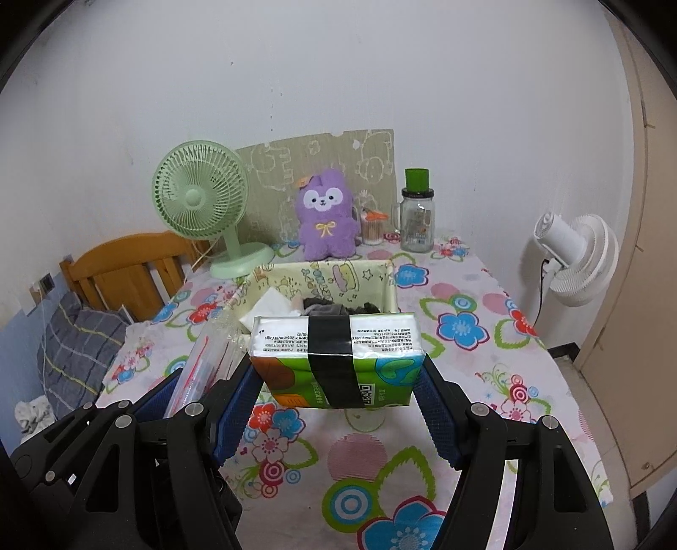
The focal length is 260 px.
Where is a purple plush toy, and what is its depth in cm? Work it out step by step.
Location: (328, 232)
Edge pixels: (298, 217), (351, 211)
Size in the image = √((351 − 298)² + (217 − 211)²) = 53 px
True size ≈ 12.4 cm
Depth = focal length × true size ÷ size in the image = 260 × 12.4 ÷ 53 = 60.8 cm
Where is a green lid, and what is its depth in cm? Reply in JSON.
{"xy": [417, 176], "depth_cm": 48.7}
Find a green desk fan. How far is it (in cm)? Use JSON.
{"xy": [201, 186], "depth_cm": 41.7}
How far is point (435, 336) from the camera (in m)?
0.345
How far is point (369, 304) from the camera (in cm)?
33.0
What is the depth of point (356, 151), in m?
0.585
